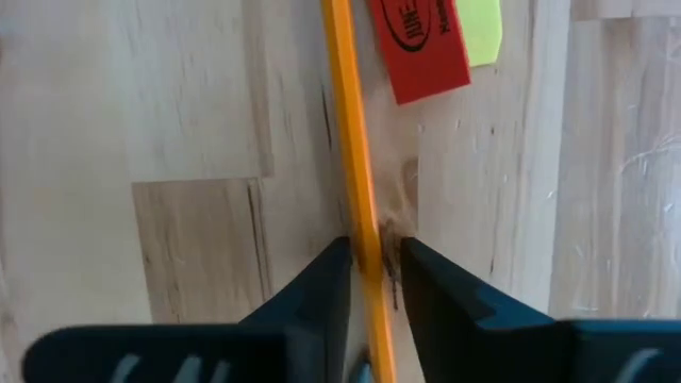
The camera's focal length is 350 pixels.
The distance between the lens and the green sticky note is 9 cm.
